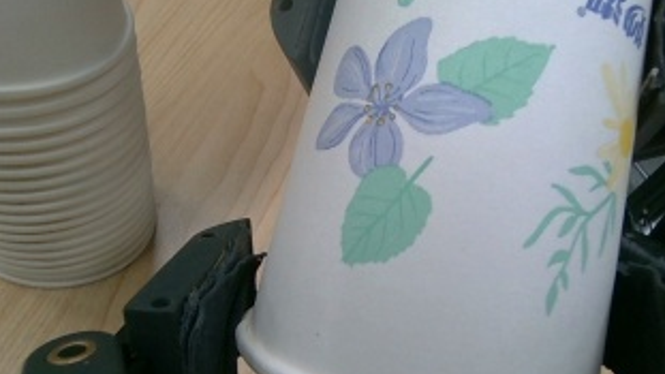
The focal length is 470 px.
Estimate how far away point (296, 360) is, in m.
0.070
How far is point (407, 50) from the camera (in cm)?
6.8
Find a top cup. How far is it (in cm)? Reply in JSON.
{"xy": [9, 41], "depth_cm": 11.0}
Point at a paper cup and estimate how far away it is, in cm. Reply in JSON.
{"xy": [426, 321], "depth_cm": 6.5}
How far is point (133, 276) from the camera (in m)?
0.197
